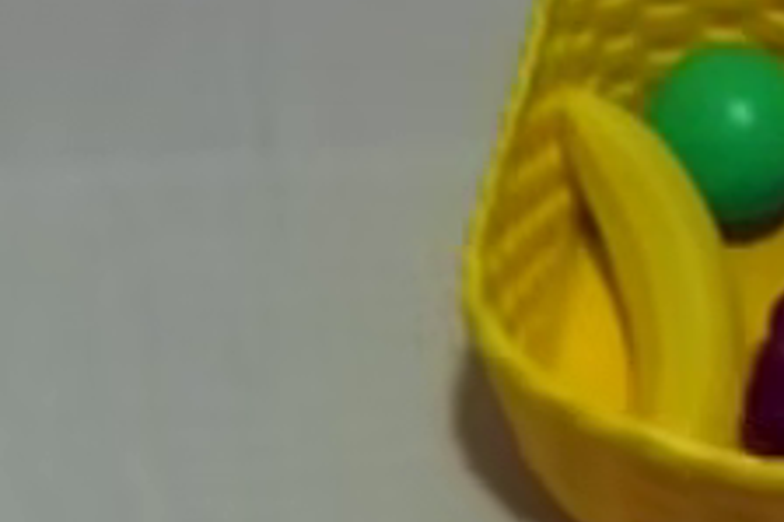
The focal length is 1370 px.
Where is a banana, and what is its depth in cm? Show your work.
Location: (666, 253)
Opposite edges: (613, 278), (719, 242)
Size in pixels = √((719 - 613)² + (278 - 242)²) = 112 px
Actual size ≈ 3.8 cm
Depth = focal length · actual size / size in pixels = 1370 · 3.8 / 112 = 46.5 cm
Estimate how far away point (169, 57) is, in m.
0.56
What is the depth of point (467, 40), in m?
0.55
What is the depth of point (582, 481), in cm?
38.2
